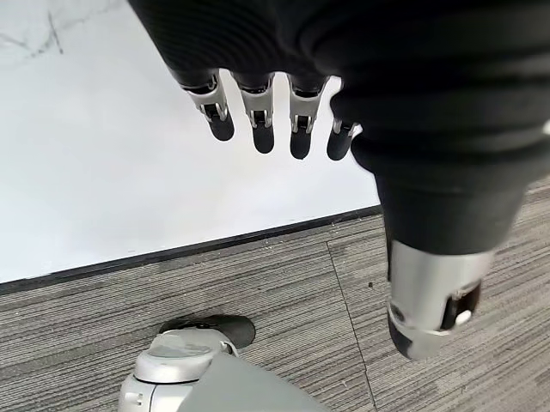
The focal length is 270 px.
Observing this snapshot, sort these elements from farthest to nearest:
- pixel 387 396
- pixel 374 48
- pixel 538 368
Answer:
pixel 538 368 > pixel 387 396 > pixel 374 48

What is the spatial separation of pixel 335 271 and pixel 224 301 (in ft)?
0.871

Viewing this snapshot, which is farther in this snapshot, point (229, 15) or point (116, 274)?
point (116, 274)

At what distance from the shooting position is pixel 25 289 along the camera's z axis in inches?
19.06

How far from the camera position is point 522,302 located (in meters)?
0.765

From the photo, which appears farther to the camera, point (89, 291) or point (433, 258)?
point (89, 291)

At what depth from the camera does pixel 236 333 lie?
1.738ft

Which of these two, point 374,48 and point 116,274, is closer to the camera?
point 374,48

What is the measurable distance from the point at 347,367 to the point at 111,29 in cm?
66.6

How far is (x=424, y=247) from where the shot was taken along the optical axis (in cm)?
6.2

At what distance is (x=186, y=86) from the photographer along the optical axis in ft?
0.383

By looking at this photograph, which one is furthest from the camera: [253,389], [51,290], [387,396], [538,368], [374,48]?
[538,368]

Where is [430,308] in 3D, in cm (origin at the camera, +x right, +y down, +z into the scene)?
(3.9, 2.3, 7.1)

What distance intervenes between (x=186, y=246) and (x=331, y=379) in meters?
0.423

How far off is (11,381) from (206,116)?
0.614 m

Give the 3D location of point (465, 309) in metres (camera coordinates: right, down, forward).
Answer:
(0.048, 0.023, 0.069)

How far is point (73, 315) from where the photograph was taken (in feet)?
1.622

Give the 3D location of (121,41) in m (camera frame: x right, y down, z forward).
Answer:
(-0.110, -0.125, 0.185)

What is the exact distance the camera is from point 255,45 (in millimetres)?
70

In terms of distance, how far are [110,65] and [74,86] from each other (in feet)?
0.104

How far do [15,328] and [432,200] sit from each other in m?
0.678

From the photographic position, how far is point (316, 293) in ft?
2.020

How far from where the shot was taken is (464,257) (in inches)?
2.38
